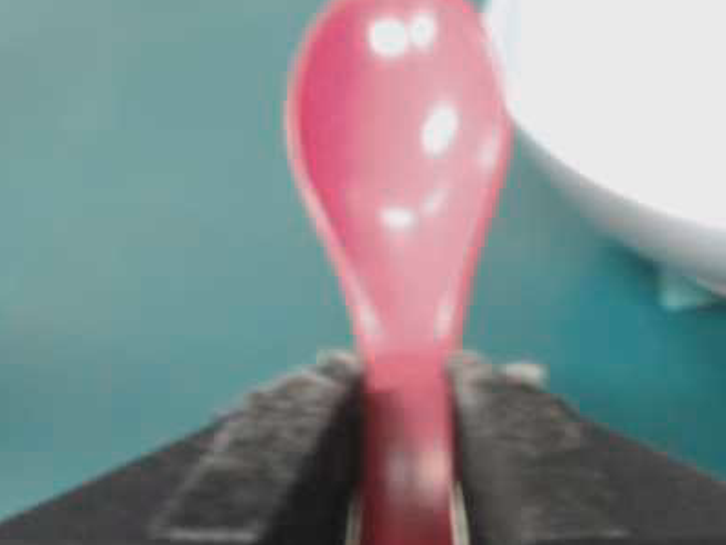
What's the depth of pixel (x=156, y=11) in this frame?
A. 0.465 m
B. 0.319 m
A
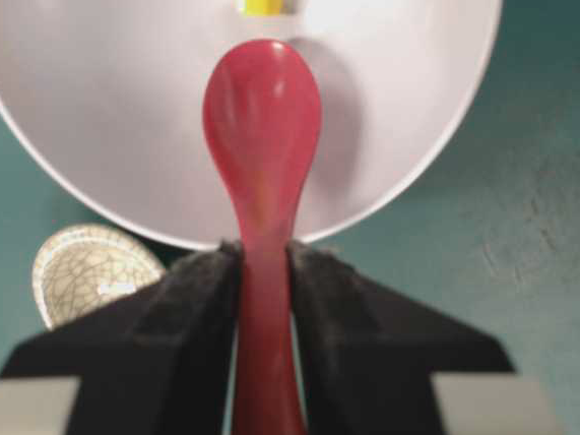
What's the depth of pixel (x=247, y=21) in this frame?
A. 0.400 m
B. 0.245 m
B
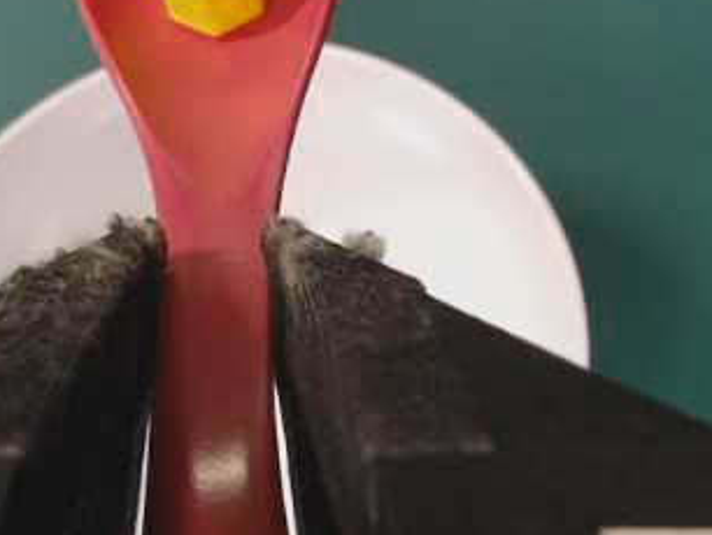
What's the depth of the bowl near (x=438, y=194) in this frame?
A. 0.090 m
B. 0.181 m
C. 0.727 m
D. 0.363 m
D
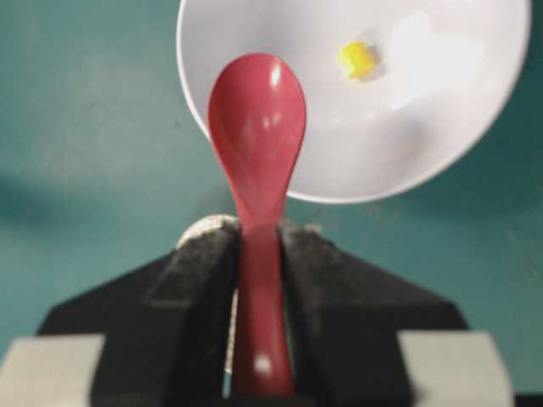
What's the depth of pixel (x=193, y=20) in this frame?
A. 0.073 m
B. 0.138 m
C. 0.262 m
C
